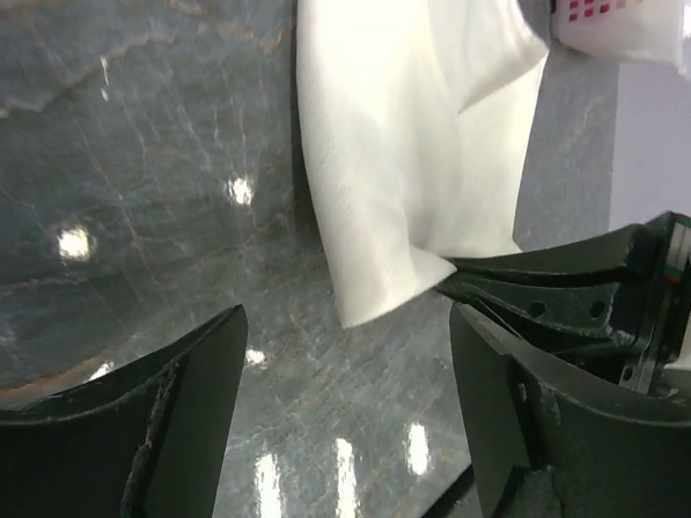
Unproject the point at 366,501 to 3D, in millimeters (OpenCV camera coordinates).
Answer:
(12, 143, 264)

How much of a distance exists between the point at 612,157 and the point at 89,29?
0.762 m

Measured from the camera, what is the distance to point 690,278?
172 millimetres

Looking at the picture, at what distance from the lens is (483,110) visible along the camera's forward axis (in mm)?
304

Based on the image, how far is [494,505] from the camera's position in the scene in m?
0.104

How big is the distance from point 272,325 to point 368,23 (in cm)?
15.0

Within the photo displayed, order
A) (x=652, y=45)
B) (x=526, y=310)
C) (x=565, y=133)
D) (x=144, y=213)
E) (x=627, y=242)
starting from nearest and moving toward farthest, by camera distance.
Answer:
1. (x=144, y=213)
2. (x=627, y=242)
3. (x=526, y=310)
4. (x=652, y=45)
5. (x=565, y=133)

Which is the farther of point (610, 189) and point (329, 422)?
point (610, 189)

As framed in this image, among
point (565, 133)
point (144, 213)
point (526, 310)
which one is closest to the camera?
point (144, 213)

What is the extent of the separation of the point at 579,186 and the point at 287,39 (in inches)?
18.65

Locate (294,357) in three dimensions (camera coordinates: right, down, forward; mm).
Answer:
(-23, 46, 209)

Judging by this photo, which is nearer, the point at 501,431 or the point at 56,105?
the point at 501,431

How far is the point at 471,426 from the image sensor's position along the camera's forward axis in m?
0.125

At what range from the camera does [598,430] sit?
0.060 meters

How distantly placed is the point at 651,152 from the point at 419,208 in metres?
0.602

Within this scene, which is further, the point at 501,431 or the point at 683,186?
the point at 683,186

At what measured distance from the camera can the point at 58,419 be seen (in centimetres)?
6.1

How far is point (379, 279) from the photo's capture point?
0.649 ft

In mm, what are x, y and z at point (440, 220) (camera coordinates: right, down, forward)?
(58, -24, 277)

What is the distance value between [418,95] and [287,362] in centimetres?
16.2

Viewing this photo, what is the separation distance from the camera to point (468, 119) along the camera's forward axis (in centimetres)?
29.3

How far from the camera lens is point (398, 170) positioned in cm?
24.1

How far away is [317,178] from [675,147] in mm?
687
